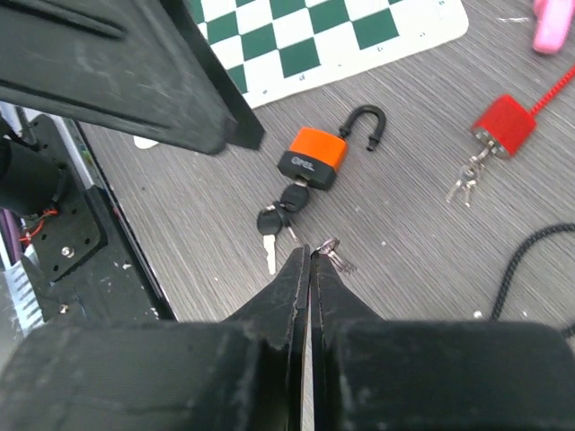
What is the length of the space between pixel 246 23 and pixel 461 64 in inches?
8.68

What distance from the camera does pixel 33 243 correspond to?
402 millimetres

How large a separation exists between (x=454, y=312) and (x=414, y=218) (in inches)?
2.84

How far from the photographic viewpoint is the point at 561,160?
25.9cm

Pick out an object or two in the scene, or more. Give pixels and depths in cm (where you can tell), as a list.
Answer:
- red lock (503, 126): 25.7 cm
- small silver key (331, 247)
- orange padlock (315, 157): 30.5 cm

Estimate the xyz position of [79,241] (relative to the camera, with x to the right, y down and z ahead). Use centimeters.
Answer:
(-19.6, 2.4, 38.3)

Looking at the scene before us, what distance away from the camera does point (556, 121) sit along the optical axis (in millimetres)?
268

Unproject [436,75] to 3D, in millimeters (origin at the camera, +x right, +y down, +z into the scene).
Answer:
(123, -116, 312)

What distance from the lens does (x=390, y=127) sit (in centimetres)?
31.4

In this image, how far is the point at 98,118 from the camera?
0.103 m

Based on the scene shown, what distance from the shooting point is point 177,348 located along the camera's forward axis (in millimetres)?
34

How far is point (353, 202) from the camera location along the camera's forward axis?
0.306 meters

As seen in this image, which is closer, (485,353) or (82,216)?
(485,353)

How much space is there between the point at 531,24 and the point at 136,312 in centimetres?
40.7

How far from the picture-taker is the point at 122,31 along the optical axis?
0.101m

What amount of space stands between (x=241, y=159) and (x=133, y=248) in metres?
0.134

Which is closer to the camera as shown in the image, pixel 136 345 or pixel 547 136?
pixel 136 345

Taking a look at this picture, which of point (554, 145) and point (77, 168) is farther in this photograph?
point (77, 168)
